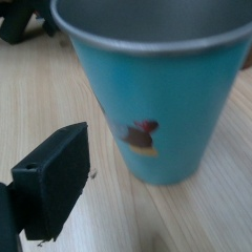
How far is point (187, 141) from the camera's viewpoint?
0.367 ft

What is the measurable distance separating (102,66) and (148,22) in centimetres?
7.6

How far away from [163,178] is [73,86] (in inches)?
5.67

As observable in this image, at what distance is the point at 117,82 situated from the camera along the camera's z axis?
0.271ft

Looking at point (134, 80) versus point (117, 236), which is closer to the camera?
point (134, 80)

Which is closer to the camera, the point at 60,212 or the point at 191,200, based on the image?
the point at 60,212

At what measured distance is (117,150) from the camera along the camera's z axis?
181mm

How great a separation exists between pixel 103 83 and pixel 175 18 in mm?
78

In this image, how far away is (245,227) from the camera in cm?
13.0

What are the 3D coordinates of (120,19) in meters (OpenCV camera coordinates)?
(-0.003, -0.062, 0.133)

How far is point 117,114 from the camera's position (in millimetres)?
102

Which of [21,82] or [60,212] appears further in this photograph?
[21,82]

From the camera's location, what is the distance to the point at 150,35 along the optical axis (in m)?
0.142

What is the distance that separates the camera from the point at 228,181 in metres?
0.151

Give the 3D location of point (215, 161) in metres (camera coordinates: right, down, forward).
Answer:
(0.066, 0.026, 0.162)

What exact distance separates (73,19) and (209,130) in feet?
0.279

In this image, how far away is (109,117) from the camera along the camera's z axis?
0.111 m
